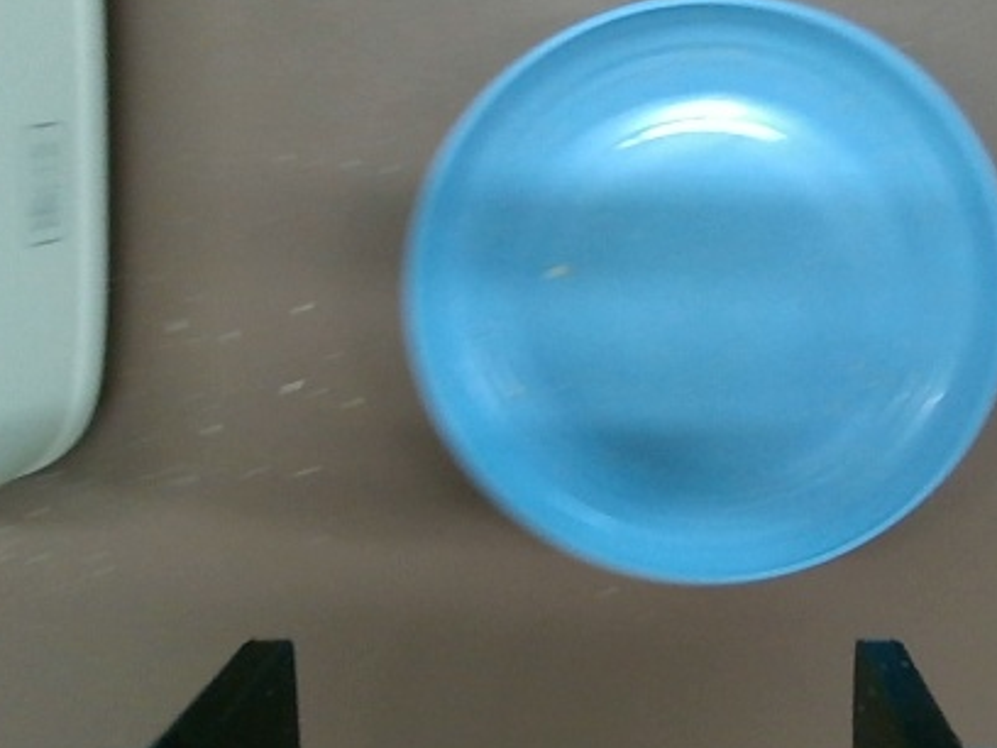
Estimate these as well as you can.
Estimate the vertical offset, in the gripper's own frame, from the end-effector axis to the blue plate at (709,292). Up: 5.1cm.
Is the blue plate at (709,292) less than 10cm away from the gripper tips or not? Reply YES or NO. NO.
